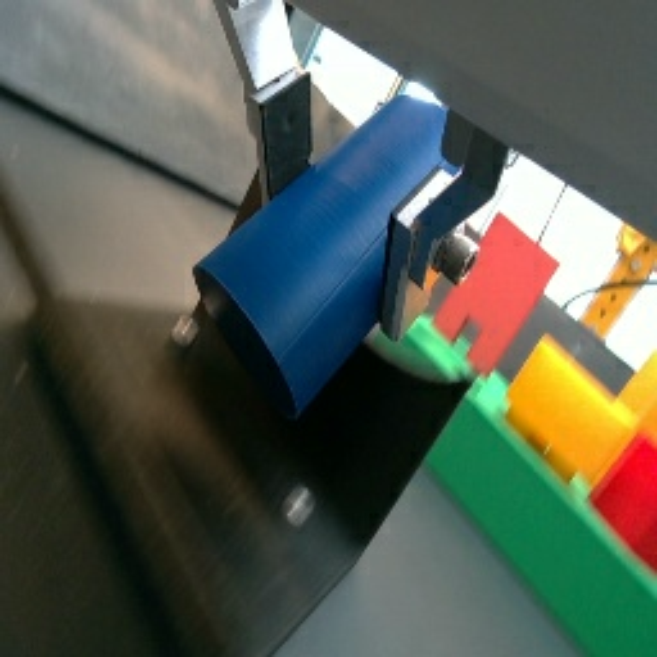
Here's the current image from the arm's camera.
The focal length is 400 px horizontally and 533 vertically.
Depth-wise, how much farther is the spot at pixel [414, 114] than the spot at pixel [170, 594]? 4.6 centimetres
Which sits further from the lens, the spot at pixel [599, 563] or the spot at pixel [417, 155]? The spot at pixel [599, 563]
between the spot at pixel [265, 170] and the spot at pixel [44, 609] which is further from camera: The spot at pixel [265, 170]
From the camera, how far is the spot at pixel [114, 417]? 12.3 centimetres
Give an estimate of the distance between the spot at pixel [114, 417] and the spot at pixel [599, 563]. 26.8 centimetres
